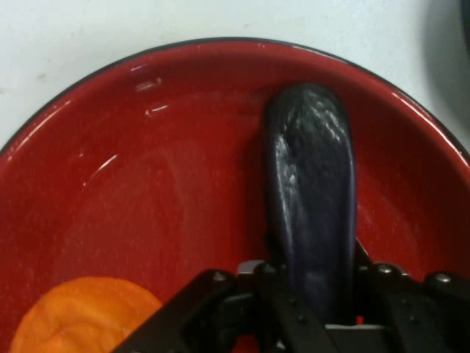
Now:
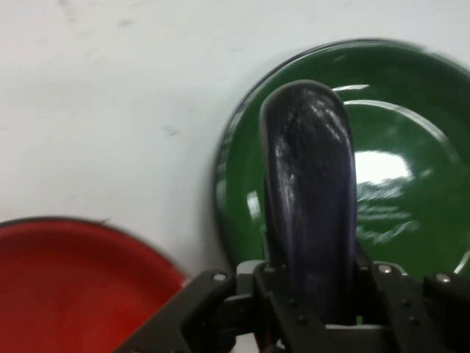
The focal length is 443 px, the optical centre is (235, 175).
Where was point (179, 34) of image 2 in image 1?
out of view
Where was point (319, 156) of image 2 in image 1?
moved
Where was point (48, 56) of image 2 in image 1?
out of view
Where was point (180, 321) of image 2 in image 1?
on the gripper
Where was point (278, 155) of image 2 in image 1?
moved
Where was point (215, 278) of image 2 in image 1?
on the gripper
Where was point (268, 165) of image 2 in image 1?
moved
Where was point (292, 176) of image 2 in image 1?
moved
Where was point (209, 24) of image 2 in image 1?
out of view
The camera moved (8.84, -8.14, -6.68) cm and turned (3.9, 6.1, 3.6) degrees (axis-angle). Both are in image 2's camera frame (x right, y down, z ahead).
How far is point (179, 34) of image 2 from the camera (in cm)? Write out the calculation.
Match in image 1: out of view, so can't triangulate
Depth ≈ 36.4 cm
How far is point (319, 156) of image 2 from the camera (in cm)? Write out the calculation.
Match in image 1: it moved, so can't triangulate
Depth ≈ 15.7 cm
